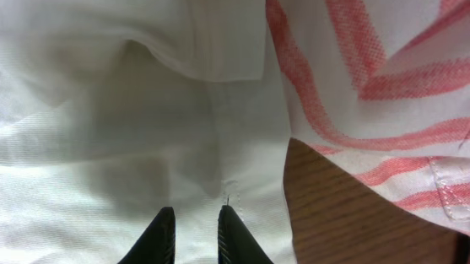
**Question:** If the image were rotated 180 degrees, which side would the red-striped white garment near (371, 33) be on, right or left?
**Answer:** left

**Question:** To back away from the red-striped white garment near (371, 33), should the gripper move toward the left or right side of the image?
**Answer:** left

